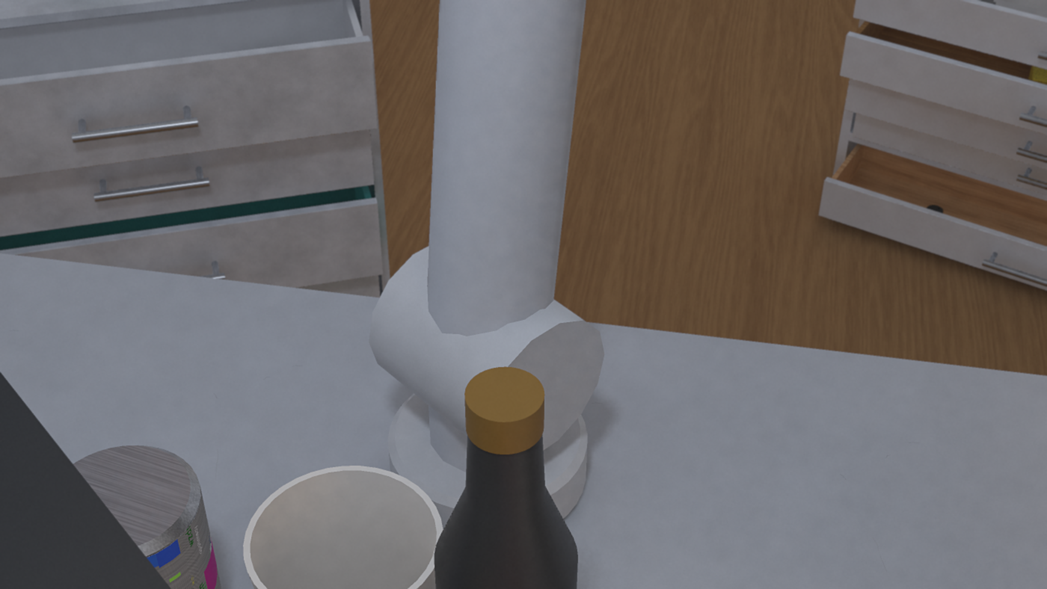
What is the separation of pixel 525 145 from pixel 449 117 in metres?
0.037

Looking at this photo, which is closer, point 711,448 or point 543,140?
point 543,140

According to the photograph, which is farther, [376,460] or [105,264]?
[105,264]

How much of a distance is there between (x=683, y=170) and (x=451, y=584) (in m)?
1.981

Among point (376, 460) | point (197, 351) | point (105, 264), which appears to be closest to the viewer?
point (376, 460)

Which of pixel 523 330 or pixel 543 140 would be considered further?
pixel 523 330

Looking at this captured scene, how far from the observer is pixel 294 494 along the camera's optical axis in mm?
667

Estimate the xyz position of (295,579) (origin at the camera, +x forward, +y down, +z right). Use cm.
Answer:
(68.8, 13.7, -11.0)

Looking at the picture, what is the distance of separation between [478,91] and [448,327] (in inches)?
5.37

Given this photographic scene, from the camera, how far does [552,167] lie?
666mm

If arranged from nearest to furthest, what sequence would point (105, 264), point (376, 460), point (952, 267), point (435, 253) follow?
point (435, 253)
point (376, 460)
point (105, 264)
point (952, 267)

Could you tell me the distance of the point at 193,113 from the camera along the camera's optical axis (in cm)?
157.1

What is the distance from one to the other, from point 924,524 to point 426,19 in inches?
89.61

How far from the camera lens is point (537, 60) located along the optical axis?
24.60 inches

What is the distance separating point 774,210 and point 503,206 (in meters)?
1.806

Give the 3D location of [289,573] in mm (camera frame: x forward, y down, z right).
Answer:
(682, 133, -112)

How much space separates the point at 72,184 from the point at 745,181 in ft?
4.004

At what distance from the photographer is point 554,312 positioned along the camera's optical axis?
0.719 metres

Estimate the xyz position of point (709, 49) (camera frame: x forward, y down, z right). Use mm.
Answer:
(2828, -485, 368)

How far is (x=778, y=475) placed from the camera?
2.685 ft

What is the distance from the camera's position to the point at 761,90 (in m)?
2.712

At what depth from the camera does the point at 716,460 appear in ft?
2.715

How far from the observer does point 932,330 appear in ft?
7.147
